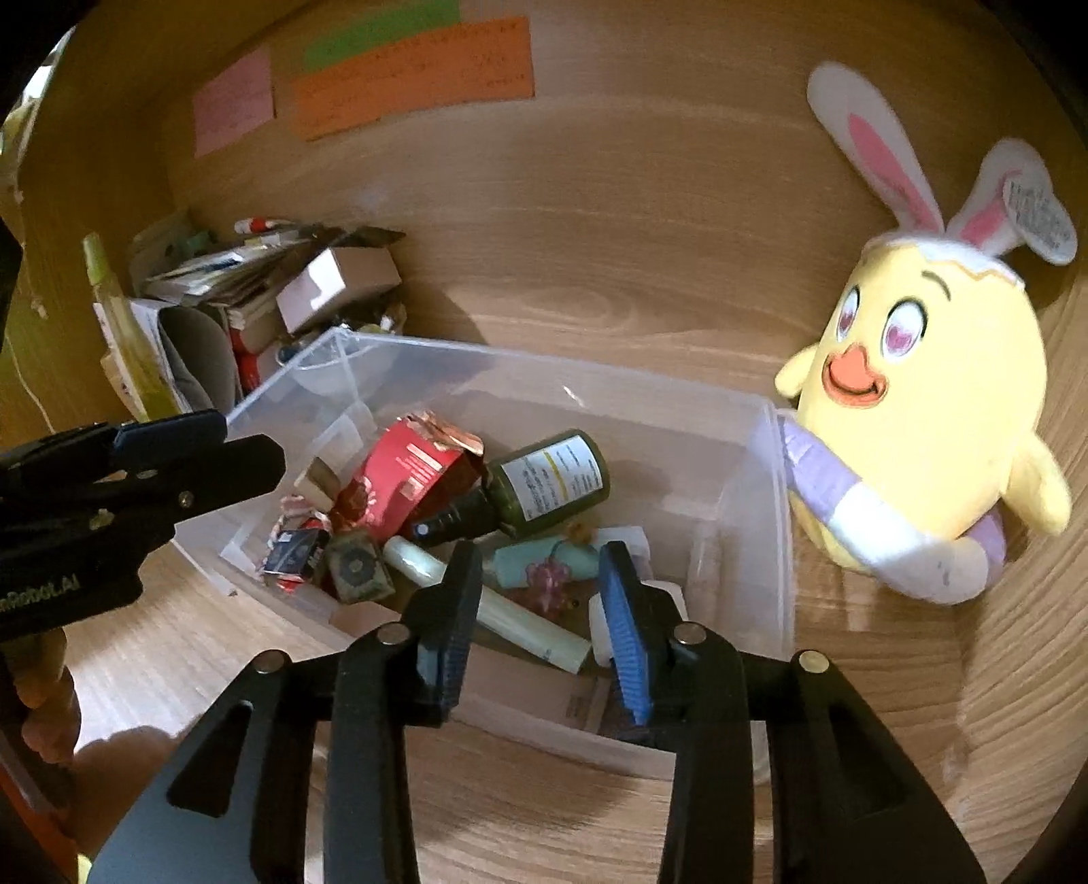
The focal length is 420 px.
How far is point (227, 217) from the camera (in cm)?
30.8
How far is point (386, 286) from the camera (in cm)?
29.7
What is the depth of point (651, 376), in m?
0.193
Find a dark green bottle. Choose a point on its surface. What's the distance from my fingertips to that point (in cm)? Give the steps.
Where the fingertips would meet: at (540, 567), depth ~ 12.9 cm
Dark green bottle: at (553, 480), depth ~ 19.1 cm
Ahead = object depth - fingertip depth = 19.1 - 12.9 = 6.2 cm
Right of the fingertips ~ 0.6 cm
Down from the fingertips ~ -2.4 cm
Straight-line distance = sqrt(ahead**2 + right**2 + down**2) = sqrt(6.2**2 + 0.6**2 + (-2.4)**2) = 6.7 cm
